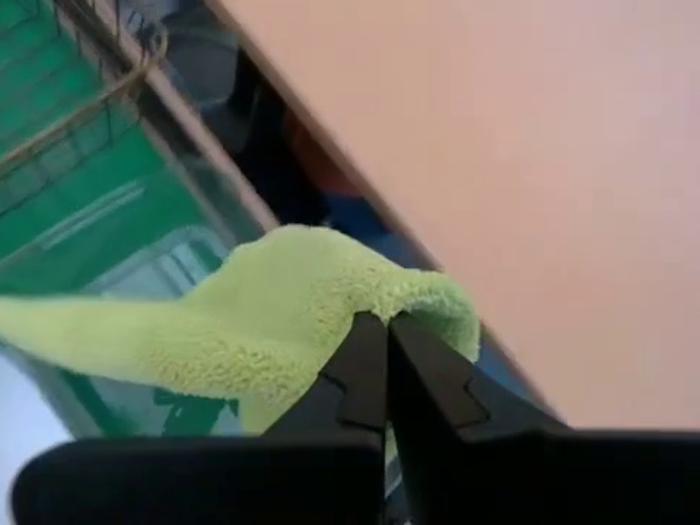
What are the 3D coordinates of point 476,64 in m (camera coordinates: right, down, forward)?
(0.133, -0.209, 0.507)

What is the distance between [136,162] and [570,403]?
46.8 centimetres

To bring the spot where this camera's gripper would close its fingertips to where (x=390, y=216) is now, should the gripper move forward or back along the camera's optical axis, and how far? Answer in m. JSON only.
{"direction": "forward", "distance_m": 0.343}

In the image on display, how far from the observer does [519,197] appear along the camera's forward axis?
0.498 m

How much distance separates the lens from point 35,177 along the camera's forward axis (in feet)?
1.236

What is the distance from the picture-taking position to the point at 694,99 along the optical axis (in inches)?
23.94

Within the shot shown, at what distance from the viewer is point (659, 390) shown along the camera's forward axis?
20.12 inches

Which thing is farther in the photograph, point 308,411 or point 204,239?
point 204,239

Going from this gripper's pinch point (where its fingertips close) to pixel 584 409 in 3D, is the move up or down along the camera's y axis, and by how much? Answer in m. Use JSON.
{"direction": "down", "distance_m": 0.127}

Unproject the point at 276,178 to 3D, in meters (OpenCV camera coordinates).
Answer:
(-0.068, -0.077, 0.434)

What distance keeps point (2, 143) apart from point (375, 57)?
1.109ft

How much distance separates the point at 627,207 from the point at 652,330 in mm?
137

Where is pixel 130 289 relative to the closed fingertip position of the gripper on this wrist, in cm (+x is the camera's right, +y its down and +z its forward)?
(-18.7, 0.3, 27.4)

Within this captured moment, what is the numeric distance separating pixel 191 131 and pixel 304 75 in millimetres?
116

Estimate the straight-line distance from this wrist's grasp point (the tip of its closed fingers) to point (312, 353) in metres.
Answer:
0.018

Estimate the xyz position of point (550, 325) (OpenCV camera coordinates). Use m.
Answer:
(0.202, 0.064, 0.485)

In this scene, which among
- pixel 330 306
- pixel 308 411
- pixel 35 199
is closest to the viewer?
pixel 308 411

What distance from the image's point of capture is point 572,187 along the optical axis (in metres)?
0.522

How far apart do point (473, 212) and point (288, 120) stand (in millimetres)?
202

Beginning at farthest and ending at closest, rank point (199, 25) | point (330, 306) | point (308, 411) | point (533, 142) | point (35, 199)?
1. point (533, 142)
2. point (199, 25)
3. point (35, 199)
4. point (330, 306)
5. point (308, 411)

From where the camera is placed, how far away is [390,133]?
46.0 cm

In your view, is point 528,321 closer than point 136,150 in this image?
No

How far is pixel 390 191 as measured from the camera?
17.74 inches

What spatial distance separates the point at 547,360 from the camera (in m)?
0.477

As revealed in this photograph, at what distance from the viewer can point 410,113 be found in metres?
0.471

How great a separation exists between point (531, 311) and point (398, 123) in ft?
0.749
